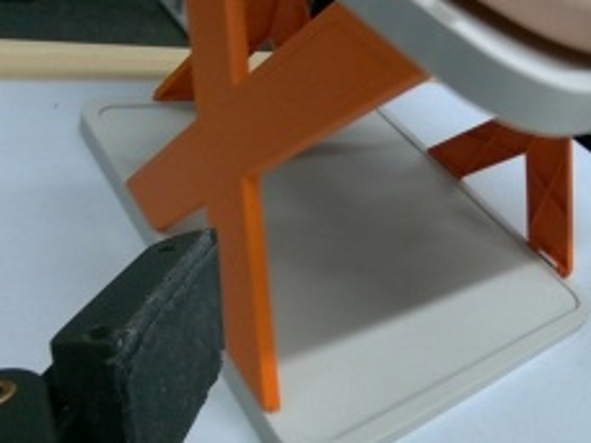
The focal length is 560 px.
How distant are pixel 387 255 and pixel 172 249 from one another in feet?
0.806

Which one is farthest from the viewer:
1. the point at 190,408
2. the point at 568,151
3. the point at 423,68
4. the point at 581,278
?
the point at 581,278

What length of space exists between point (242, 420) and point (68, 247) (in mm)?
117

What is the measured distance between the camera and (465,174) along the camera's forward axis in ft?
1.356

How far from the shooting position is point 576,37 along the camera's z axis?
13.4 centimetres

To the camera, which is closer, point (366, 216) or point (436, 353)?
point (436, 353)

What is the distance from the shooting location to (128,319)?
72mm

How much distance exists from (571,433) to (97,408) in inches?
10.75

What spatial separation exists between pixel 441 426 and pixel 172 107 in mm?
255

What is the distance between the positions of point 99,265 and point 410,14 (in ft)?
0.639

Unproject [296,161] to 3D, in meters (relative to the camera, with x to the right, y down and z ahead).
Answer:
(0.002, -0.039, 0.374)

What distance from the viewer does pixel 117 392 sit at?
0.224ft

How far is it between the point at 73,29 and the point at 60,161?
174.1cm

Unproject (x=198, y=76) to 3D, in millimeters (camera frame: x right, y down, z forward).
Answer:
(-36, -55, 221)

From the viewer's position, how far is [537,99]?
11.7 centimetres

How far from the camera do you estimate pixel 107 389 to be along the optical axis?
0.224 feet

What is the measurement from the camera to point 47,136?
1.097 ft

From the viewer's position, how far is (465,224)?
0.376 m

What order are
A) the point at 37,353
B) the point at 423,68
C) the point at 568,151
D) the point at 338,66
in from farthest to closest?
the point at 568,151 → the point at 37,353 → the point at 338,66 → the point at 423,68

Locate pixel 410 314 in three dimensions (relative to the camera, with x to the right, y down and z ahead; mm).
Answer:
(62, 50, 294)

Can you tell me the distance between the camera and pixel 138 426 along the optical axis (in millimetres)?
71

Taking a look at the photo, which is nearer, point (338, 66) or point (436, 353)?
point (338, 66)

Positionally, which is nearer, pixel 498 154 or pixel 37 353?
pixel 37 353
